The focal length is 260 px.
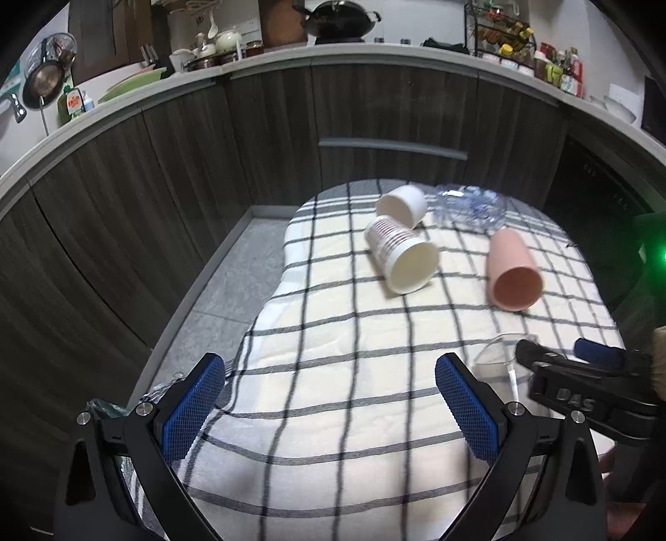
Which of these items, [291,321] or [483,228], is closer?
[291,321]

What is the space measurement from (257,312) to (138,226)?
51.9 cm

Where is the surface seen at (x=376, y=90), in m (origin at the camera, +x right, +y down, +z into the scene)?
(0.164, -0.674, 0.702)

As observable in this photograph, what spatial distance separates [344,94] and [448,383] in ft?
3.173

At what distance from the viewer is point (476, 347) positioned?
0.810ft

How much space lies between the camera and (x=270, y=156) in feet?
3.292

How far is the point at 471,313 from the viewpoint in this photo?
0.278 metres

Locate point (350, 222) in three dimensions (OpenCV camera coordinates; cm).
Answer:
(3.4, -9.7, 40.9)

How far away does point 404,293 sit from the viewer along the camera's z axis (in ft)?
0.993

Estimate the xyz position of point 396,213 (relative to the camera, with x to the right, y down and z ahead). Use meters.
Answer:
(0.097, -0.101, 0.357)

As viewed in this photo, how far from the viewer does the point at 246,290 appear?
978mm

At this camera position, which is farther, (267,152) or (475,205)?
(267,152)

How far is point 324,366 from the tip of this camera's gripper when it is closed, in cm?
12.7

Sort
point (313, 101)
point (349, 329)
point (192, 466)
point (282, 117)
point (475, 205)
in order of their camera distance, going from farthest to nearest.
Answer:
1. point (282, 117)
2. point (313, 101)
3. point (475, 205)
4. point (349, 329)
5. point (192, 466)

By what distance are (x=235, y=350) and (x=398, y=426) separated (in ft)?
2.369

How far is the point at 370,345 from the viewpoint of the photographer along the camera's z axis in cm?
26.1

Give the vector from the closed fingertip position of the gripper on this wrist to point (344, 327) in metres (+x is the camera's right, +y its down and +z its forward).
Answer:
(0.016, 0.015, 0.147)

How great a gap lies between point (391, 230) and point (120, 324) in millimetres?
752

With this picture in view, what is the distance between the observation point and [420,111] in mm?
722

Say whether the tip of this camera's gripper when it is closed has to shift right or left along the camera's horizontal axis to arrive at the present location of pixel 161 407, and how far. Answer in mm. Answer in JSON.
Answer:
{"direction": "left", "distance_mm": 55}

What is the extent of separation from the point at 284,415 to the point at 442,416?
0.150 meters

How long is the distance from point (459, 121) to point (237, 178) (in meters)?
0.968

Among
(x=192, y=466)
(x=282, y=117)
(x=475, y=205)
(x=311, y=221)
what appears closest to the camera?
(x=192, y=466)

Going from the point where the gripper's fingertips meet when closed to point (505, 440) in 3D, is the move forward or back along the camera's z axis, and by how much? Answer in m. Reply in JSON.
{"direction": "back", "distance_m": 0.079}

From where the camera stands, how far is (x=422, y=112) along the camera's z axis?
72.1 centimetres

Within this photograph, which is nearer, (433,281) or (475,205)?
(433,281)

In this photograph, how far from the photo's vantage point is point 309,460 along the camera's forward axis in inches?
7.16
